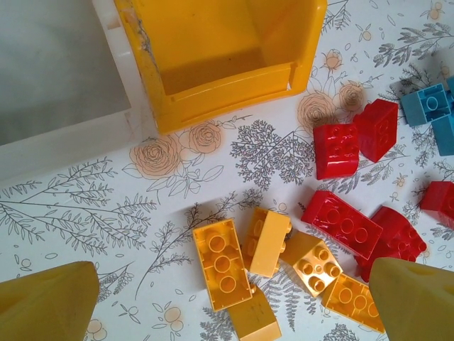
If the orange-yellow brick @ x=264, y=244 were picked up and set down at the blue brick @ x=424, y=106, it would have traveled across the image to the right.
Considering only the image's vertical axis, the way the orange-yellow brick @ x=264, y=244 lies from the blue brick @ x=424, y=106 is down.
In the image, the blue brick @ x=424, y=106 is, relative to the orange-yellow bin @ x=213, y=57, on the right.
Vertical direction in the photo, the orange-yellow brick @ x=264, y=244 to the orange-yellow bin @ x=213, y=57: up.
